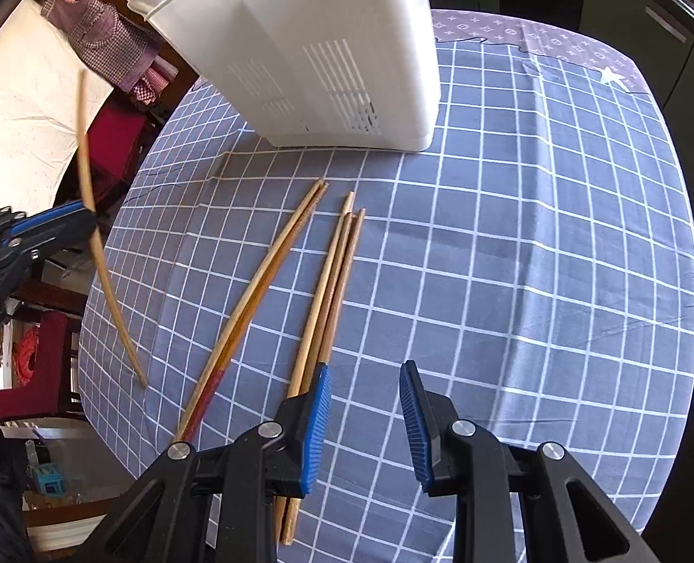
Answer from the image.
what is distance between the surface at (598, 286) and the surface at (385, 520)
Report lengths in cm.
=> 18.5 centimeters
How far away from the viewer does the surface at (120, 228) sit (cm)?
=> 30.0 centimeters
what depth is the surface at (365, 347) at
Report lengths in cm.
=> 16.6 centimeters
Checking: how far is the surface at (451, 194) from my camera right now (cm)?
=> 17.3 centimeters
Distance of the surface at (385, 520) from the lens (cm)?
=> 13.4 centimeters
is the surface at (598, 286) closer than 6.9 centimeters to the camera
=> No
